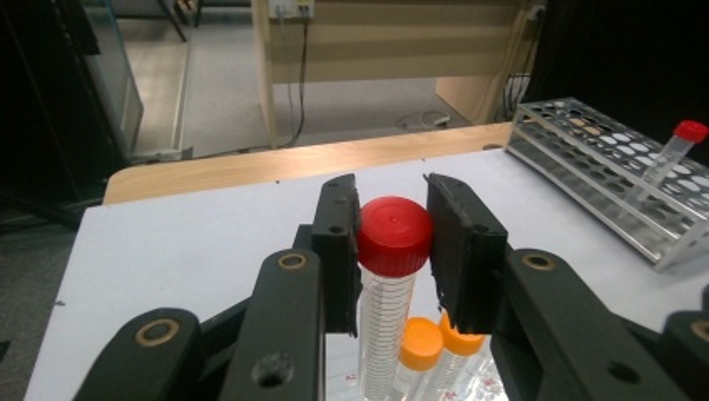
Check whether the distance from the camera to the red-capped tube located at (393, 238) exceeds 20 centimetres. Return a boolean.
false
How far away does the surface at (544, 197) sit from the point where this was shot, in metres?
I'd estimate 0.45 metres.
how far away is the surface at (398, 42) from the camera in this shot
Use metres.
Depth: 1.57 metres.
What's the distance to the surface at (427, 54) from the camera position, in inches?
Somewhere near 65 inches.
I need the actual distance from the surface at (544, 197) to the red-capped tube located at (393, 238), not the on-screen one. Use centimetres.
I get 42 centimetres.
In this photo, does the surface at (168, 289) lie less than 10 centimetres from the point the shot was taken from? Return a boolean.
false
